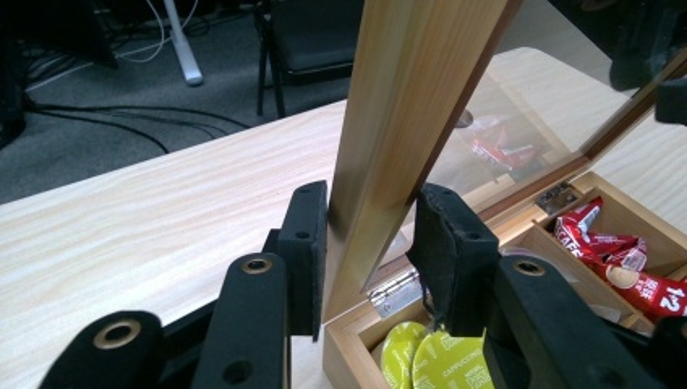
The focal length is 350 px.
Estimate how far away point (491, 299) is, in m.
0.076
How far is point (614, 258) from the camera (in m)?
0.236
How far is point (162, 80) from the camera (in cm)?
152.8
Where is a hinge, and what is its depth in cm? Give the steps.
Position in the image: (399, 292)
Edges: (390, 280), (404, 305)
Apparent size = sqrt((404 - 390)^2 + (305 - 280)^2) = 29 px
Real size ≈ 1.5 cm
Depth = focal length * real size / apparent size = 350 * 1.5 / 29 = 18.1 cm
